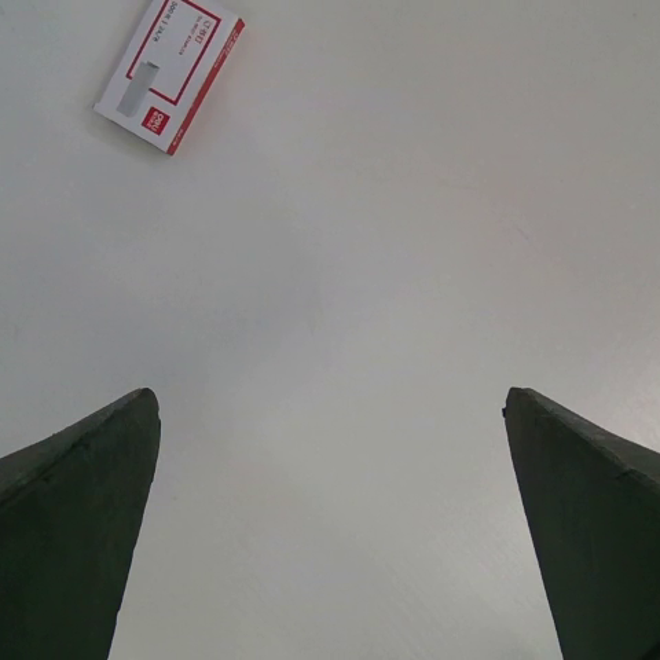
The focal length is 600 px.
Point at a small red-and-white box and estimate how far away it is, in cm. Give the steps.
Location: (187, 30)
Edges: (131, 44), (209, 87)
Apparent size = sqrt((209 - 131)^2 + (87 - 44)^2) = 89 px
Actual size: about 4.1 cm
Distance = focal length * actual size / apparent size = 600 * 4.1 / 89 = 27.6 cm
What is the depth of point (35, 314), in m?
0.287
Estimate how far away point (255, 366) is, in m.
0.279
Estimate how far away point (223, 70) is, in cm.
27.4
